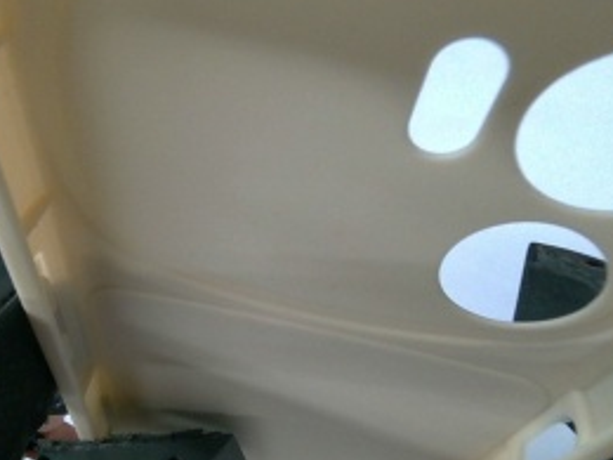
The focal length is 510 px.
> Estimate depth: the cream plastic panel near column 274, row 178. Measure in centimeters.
6.7 cm
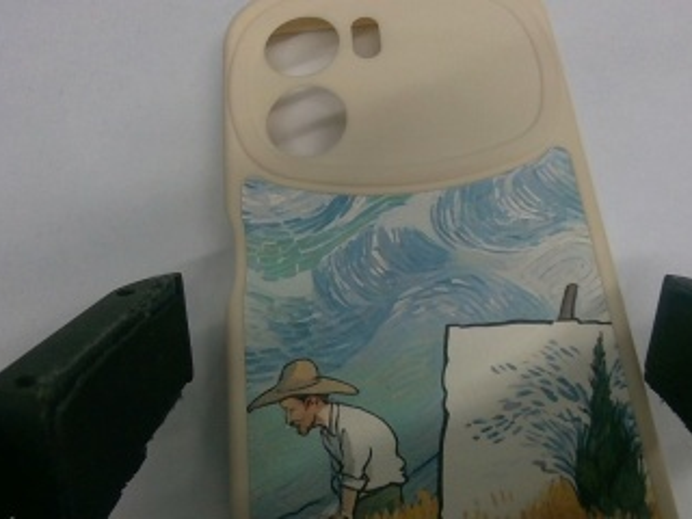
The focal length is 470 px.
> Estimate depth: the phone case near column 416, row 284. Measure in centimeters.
10.3 cm
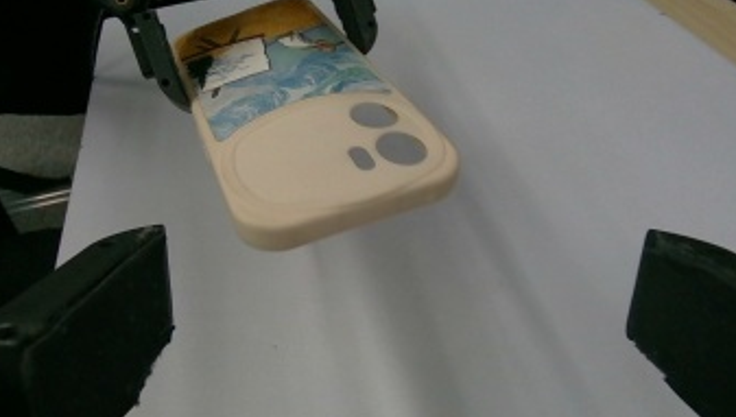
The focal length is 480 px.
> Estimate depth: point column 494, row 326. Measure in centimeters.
24.8 cm
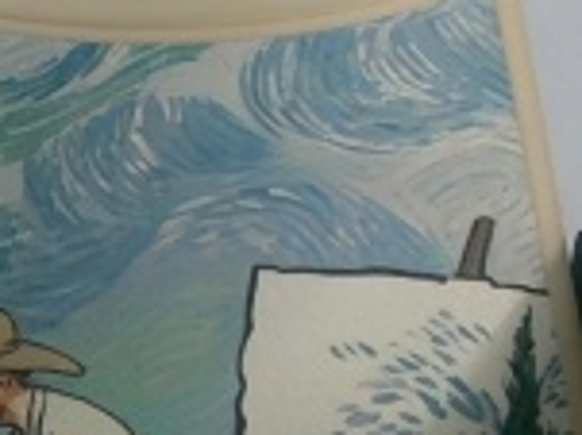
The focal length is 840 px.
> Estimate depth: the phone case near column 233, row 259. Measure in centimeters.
8.4 cm
